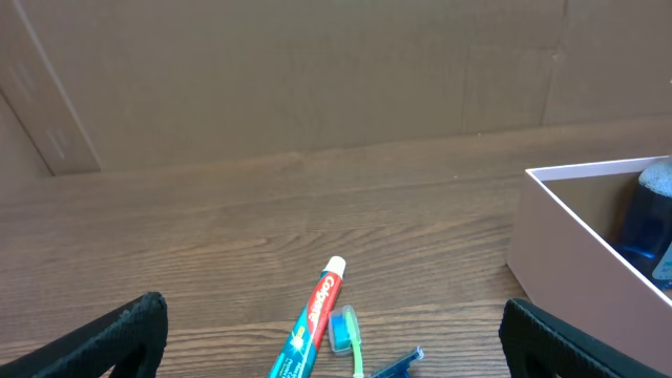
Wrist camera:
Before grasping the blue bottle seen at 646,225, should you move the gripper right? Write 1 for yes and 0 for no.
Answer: 1
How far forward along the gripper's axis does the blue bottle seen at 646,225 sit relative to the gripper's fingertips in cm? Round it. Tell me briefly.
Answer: 16 centimetres in the pointing direction.
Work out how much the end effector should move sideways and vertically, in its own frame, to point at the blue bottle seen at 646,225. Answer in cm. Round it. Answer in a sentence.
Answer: It's 24 centimetres to the right and 7 centimetres down in the gripper's frame.
